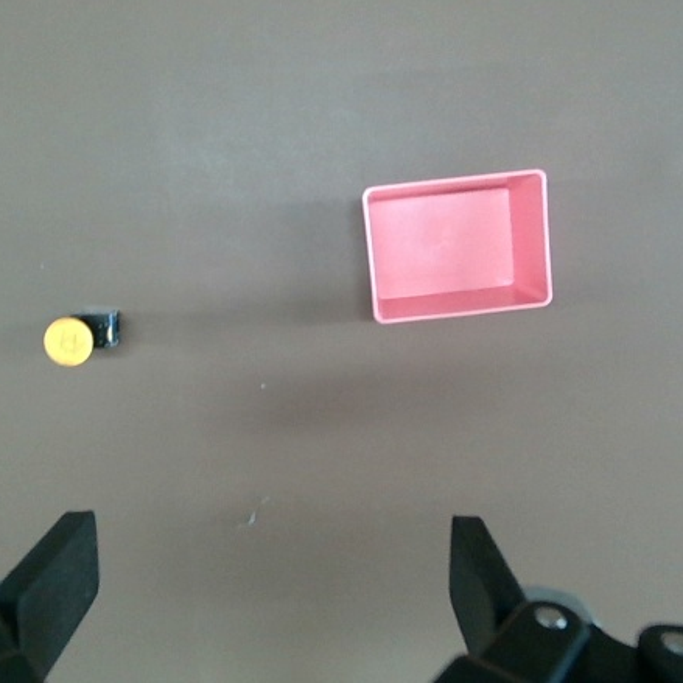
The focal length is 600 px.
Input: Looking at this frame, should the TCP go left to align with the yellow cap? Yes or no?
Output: Yes
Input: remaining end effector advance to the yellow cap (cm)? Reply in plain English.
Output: Along the gripper's pointing direction, the yellow cap lies ahead of the fingertips by 32.1 cm.
